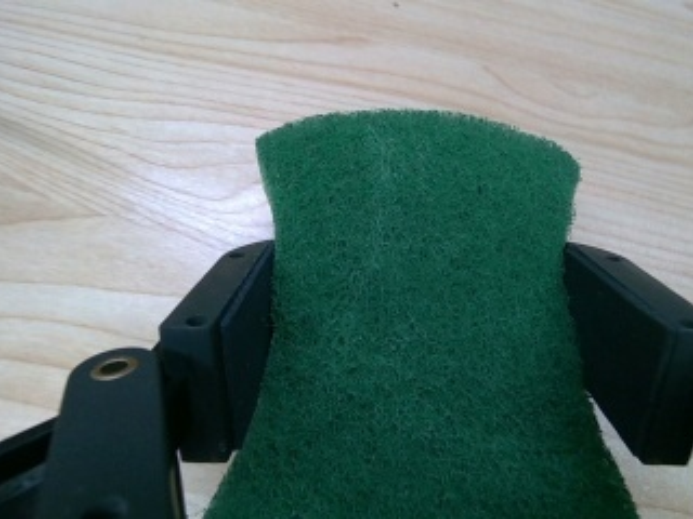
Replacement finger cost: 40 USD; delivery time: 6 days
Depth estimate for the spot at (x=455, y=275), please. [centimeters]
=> about 9.0 cm
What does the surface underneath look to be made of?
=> It looks like light-coloured wood.
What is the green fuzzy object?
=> A scouring pad
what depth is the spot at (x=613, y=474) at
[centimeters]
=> about 8.1 cm
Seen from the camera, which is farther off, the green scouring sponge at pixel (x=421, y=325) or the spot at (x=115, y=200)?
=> the spot at (x=115, y=200)
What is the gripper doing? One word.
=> Gripping
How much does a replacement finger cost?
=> A replacement finger costs 40 USD.
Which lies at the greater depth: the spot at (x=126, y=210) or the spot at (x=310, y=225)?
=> the spot at (x=126, y=210)
